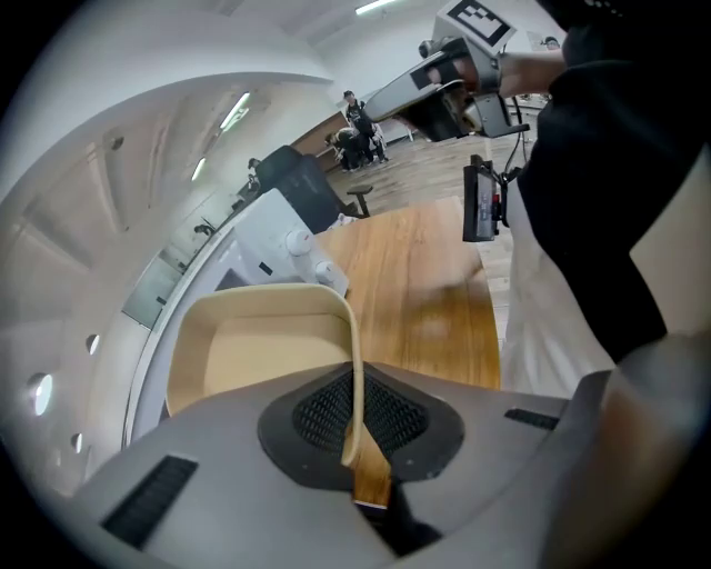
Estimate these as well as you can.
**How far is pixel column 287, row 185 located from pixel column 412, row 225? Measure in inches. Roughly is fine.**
39 inches

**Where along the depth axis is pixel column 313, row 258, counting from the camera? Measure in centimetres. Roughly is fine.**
28 centimetres

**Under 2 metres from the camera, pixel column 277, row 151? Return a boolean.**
true

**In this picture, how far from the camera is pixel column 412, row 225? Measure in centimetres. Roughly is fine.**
41 centimetres

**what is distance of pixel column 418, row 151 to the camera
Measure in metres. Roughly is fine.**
2.66 metres

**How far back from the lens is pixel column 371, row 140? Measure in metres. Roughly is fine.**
2.92 metres

